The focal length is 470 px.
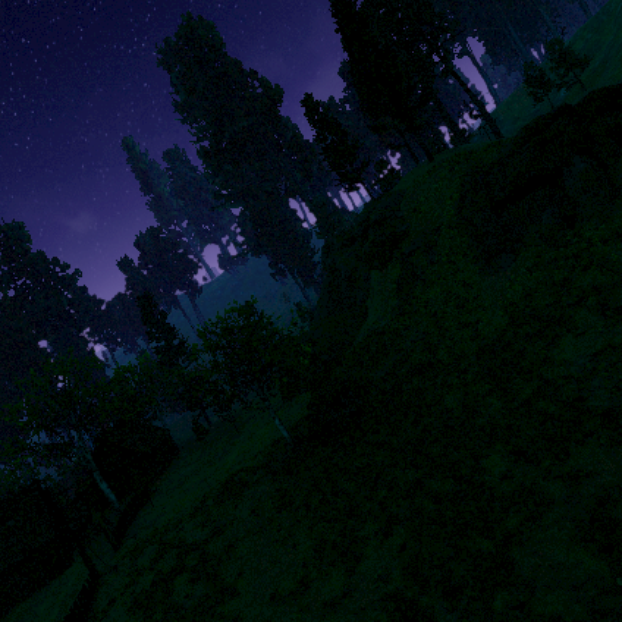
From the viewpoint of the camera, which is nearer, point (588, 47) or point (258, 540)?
point (258, 540)

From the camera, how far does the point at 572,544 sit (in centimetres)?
1328

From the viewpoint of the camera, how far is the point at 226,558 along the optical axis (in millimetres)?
24153

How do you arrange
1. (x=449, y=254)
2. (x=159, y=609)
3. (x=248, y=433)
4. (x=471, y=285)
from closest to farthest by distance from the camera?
(x=159, y=609) → (x=471, y=285) → (x=449, y=254) → (x=248, y=433)

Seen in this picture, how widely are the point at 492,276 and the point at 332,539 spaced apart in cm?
1700

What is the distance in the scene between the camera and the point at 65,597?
32848 millimetres

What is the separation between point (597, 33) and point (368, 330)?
70205 mm

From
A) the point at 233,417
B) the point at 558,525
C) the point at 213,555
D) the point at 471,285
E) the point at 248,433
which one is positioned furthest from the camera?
the point at 233,417

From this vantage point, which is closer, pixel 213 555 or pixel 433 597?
pixel 433 597

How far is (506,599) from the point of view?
1291cm

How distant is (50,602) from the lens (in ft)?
115

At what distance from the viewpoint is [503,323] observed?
25.1 m

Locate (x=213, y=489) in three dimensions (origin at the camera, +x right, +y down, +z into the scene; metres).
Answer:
(-7.63, 13.73, 36.20)

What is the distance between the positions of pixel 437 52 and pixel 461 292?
4256 cm

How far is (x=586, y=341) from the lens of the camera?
19.6m

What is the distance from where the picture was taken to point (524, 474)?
1638cm

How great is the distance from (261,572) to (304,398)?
941 inches

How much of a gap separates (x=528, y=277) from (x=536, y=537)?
1491 centimetres

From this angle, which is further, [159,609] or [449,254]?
[449,254]

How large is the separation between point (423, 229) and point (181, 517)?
1085 inches

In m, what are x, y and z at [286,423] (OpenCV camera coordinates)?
(-2.24, 9.77, 41.36)

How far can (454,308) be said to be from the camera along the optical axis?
3038cm

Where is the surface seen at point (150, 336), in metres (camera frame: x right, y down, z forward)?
(-26.14, 4.10, 74.24)
